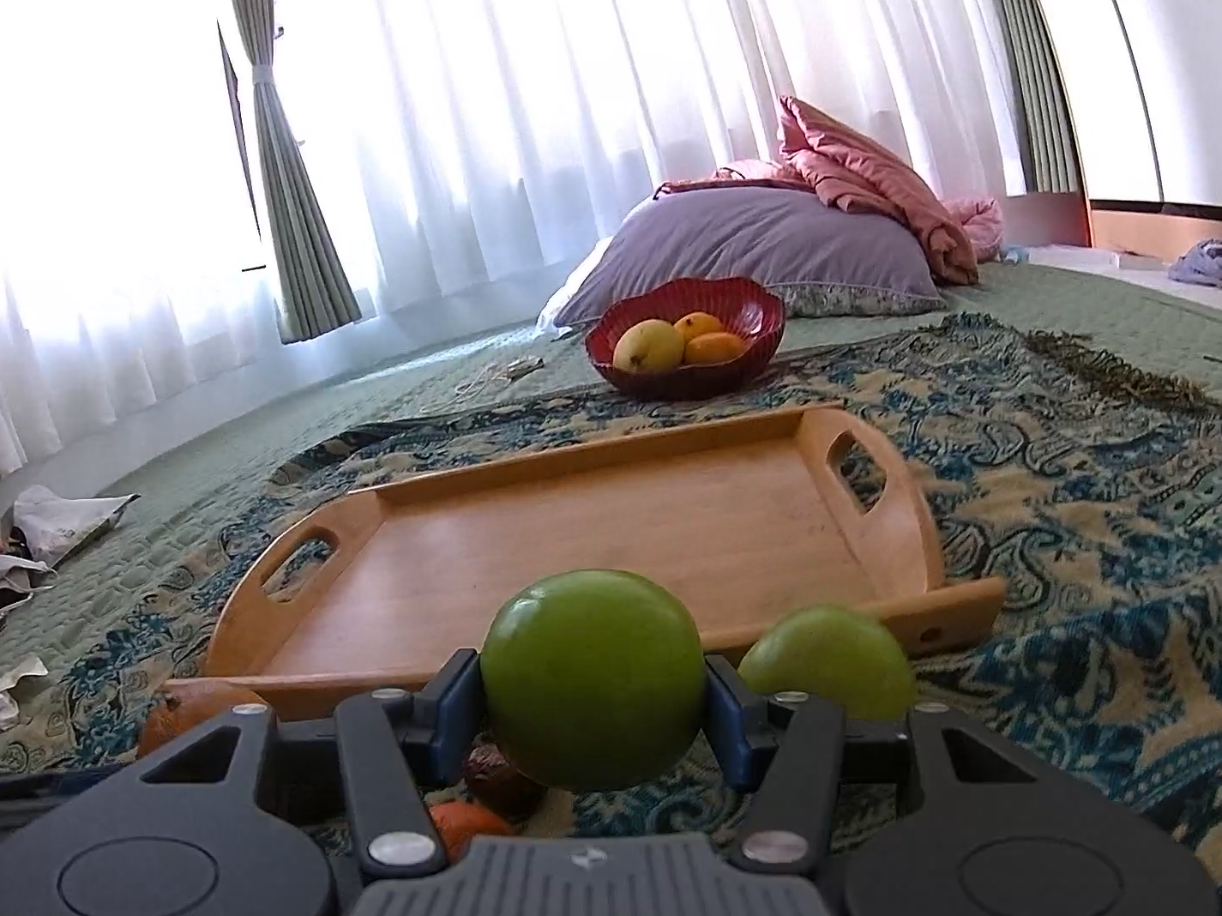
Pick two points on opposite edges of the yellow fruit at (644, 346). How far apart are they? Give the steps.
Actual span ≈ 6.9 cm
Opposite edges: (616, 346), (684, 346)
Span in pixels = 684 - 616 = 68 px
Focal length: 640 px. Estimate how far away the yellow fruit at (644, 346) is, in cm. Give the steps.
Depth = focal length * actual span / span in pixels = 640 * 6.9 / 68 = 64.9 cm
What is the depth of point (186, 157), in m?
1.35
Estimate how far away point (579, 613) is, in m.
0.12
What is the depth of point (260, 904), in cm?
4.4
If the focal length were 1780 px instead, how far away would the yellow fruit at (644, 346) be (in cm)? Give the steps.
Depth = focal length * actual span / span in pixels = 1780 * 6.9 / 68 = 180.6 cm
